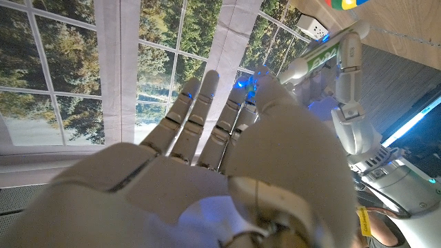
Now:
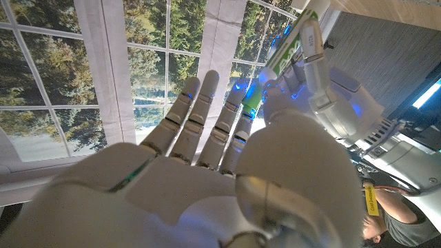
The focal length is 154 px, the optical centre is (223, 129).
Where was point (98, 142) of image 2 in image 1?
[95, 133]
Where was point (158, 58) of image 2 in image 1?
[167, 58]
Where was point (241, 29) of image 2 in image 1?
[249, 41]
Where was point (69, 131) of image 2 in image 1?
[67, 119]
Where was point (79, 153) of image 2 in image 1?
[74, 142]
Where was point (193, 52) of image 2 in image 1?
[202, 56]
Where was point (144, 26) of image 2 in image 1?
[157, 26]
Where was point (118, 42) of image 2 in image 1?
[130, 37]
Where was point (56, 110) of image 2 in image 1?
[57, 96]
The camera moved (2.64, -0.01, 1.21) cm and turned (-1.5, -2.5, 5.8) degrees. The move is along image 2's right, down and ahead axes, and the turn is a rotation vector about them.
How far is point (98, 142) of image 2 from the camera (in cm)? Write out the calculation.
In image 1: (95, 133)
Lens distortion: small
With the camera's turn undone = (95, 133) rotated by (1.5, 2.5, -5.8) degrees = (107, 141)
Disparity in x = 107 − 98 = 9 px, too small to triangulate
Depth by eye ≈ 57.9 cm
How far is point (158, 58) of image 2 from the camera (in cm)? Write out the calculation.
In image 1: (167, 58)
Lens distortion: small, but non-square pixels can throw off triangulation
Depth by eye ≈ 50.9 cm
